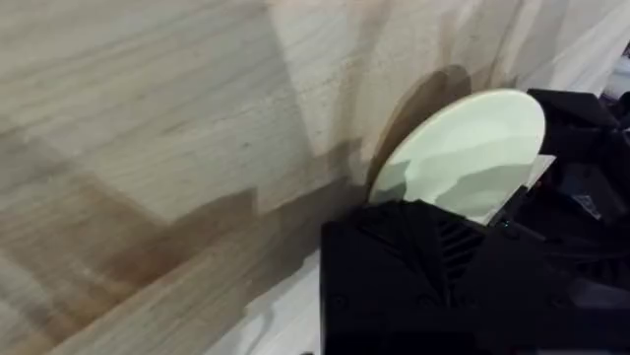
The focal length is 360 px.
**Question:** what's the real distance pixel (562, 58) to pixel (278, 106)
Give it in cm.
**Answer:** Approximately 38.5 centimetres.

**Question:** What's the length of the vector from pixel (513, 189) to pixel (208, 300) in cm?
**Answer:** approx 18.2 centimetres

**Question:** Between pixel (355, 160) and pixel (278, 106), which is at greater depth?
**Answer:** I'd go with pixel (355, 160).

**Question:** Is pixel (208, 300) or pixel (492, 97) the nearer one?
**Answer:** Should be pixel (208, 300).

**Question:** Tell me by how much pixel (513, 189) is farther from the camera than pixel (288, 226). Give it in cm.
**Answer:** 6.0 centimetres behind.

